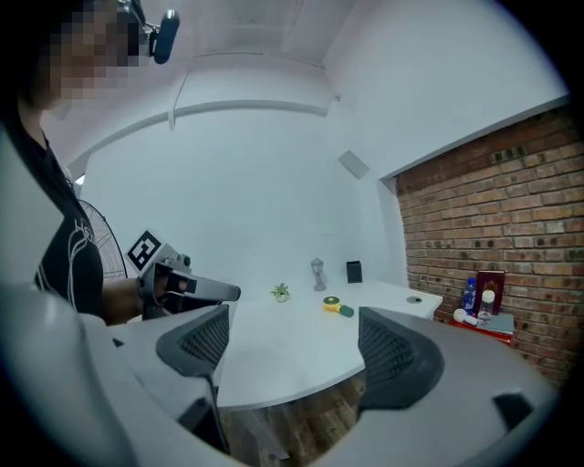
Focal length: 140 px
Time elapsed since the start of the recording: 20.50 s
What's the camera's distance to the surface at [285, 295], in inches? No need to be exact. Number only.

26

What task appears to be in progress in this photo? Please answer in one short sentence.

A person appears to be operating hand-held grippers near a white table with a few small objects on it.

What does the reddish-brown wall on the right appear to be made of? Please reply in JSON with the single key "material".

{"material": "brick"}

Tell me the distance from the viewpoint to the spot at [333, 306]. I need it in inches. No need to be exact. Number only.

20

Tell me if the table at [292, 347] is farther away than the surface at [409, 222].

no

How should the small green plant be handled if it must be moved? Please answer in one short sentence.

It should be gripped gently near its base so that the leaves are not crushed.

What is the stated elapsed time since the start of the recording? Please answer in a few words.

20.50 s

